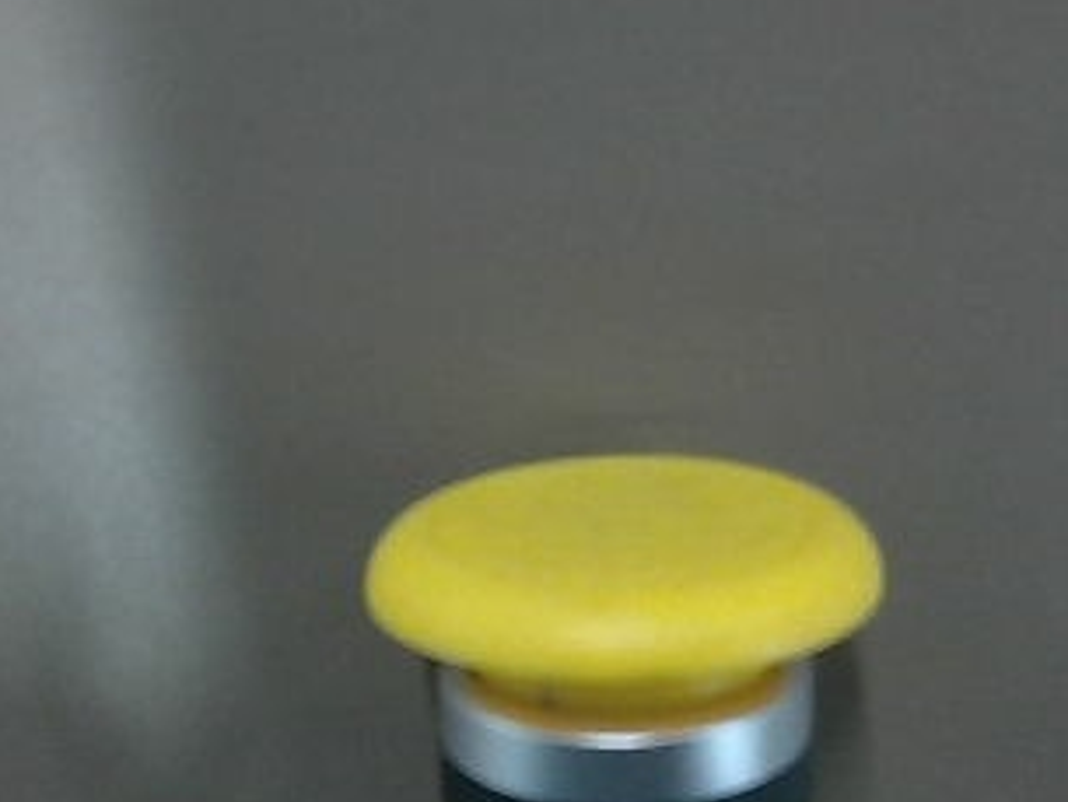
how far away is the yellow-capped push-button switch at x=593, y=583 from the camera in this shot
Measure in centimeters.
From the viewpoint of this photo, the yellow-capped push-button switch at x=593, y=583 is 12.2cm away.

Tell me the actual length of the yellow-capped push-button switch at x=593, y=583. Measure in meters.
A ruler laid along the yellow-capped push-button switch at x=593, y=583 would read about 0.040m.

